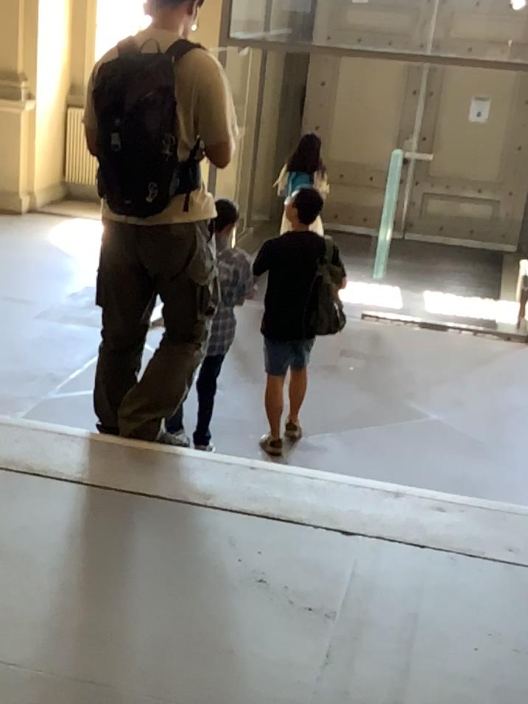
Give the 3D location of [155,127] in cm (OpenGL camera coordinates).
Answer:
(-35, 73, -384)

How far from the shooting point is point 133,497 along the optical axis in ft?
11.6

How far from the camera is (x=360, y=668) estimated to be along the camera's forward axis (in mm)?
2766

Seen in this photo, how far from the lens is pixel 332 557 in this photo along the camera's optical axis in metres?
3.29

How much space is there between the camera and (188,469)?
148 inches

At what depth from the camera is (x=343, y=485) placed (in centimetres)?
374

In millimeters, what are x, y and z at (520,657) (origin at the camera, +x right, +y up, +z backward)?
(624, -746, -2881)

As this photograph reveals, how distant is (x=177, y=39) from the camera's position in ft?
12.7

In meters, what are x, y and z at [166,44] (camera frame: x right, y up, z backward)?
(-0.32, 1.00, -3.86)

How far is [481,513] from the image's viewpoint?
3.64 meters

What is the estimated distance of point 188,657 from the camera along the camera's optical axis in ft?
8.98

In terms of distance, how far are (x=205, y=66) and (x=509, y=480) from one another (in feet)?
6.78

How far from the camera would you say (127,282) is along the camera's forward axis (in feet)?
13.6
